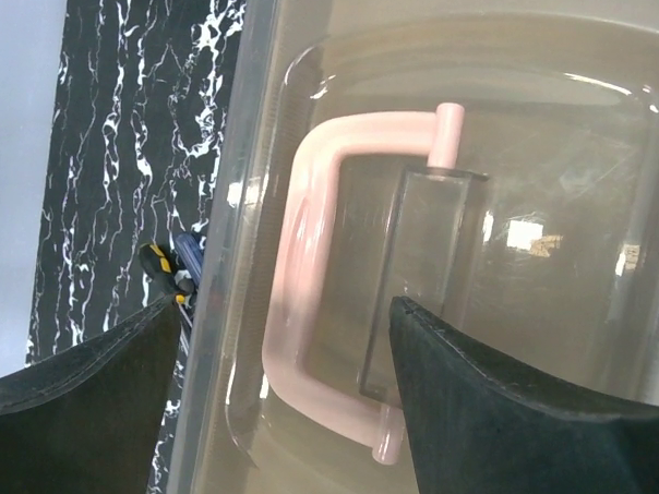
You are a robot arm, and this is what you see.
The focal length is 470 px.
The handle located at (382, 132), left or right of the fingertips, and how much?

right 3.5 cm

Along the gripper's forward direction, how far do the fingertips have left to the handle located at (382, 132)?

~5.4 cm

